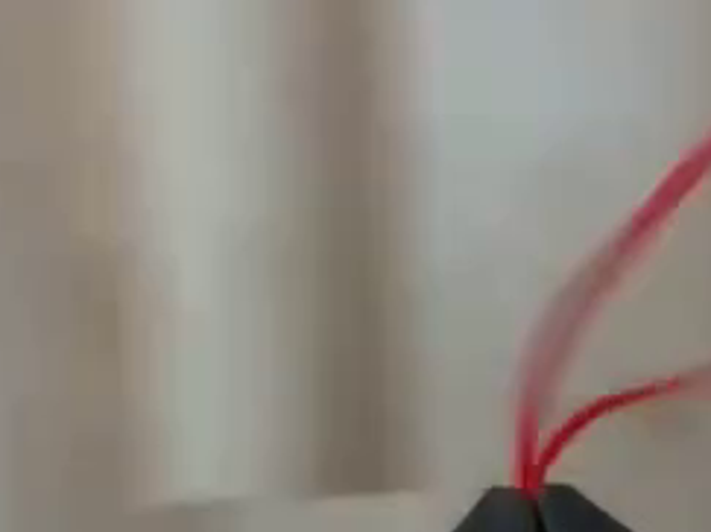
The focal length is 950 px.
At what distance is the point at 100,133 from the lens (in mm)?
171

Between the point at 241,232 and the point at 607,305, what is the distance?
61mm

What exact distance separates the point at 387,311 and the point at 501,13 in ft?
0.172

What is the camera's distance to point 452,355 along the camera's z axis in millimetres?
151

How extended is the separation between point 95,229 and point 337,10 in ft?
0.182

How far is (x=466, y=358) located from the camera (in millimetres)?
151

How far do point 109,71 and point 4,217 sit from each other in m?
0.031

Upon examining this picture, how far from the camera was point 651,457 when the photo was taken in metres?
0.142

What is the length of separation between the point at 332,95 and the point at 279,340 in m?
0.042

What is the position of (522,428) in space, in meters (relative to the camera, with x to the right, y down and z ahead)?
(0.027, 0.026, 0.147)

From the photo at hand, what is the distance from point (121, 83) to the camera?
0.562 feet

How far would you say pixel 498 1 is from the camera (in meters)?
0.159

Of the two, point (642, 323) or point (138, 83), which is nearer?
point (642, 323)

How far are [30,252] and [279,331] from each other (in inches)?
1.83

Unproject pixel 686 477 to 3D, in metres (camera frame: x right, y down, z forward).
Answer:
(0.051, 0.033, 0.140)

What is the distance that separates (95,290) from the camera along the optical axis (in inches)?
6.54

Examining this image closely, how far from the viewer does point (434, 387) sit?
0.151 metres

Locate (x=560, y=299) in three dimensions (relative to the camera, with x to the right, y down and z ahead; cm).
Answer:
(3.3, 0.5, 14.9)

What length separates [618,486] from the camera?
142 mm

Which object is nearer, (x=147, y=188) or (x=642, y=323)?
(x=642, y=323)
